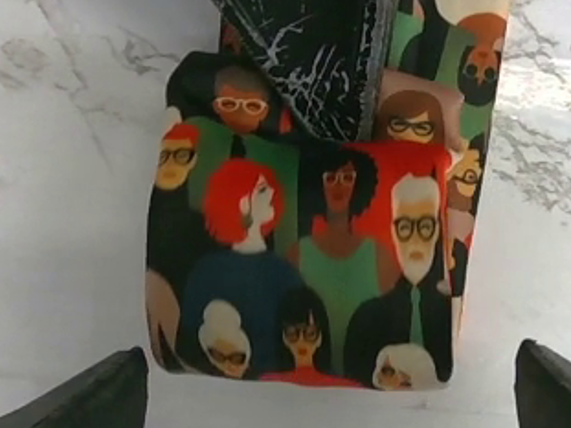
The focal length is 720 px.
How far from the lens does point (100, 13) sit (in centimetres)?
18.8

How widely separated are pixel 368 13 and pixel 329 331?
59mm

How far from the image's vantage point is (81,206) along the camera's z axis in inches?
7.43

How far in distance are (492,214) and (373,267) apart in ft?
0.179

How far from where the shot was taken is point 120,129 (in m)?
0.187

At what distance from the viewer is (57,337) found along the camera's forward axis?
19.0cm

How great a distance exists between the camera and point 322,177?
14.0cm

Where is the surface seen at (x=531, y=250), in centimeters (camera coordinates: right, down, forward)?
(6.1, 0.9, 17.5)

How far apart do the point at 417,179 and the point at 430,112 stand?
0.020 meters

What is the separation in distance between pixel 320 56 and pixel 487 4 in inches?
1.61

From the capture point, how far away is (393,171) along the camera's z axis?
138 millimetres

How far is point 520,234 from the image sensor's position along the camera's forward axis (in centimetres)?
17.6

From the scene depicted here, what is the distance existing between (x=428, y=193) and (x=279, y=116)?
0.035m

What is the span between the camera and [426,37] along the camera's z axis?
152mm

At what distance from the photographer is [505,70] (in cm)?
17.6

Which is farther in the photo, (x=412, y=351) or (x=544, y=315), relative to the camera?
(x=544, y=315)

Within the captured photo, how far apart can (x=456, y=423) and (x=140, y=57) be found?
12.2 centimetres

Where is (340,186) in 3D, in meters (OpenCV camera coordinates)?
(0.011, -0.005, 0.139)

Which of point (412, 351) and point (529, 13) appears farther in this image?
point (529, 13)

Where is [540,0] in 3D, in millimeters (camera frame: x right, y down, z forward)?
(62, -51, 175)

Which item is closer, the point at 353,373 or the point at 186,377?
the point at 353,373
